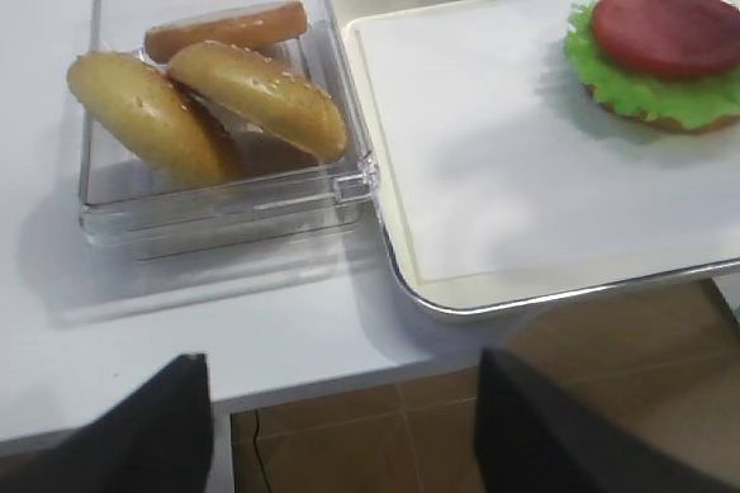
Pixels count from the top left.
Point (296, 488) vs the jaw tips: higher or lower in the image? Lower.
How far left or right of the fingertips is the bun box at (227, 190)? Left by 4.9 cm.
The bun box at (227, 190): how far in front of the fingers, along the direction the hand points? 17.5 cm.
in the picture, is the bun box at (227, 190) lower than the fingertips No.
